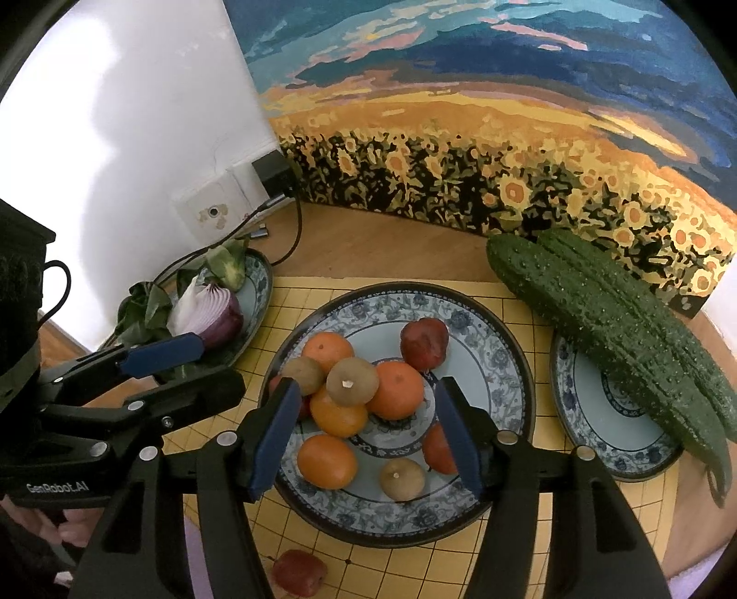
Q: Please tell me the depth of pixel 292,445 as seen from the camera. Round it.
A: around 0.17 metres
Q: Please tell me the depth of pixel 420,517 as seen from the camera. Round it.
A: around 0.12 metres
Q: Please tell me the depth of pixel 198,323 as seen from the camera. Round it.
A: around 0.19 metres
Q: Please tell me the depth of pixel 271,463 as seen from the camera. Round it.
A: around 0.07 metres
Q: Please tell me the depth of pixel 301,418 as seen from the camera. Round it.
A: around 0.16 metres
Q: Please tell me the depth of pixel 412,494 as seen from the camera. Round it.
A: around 0.12 metres
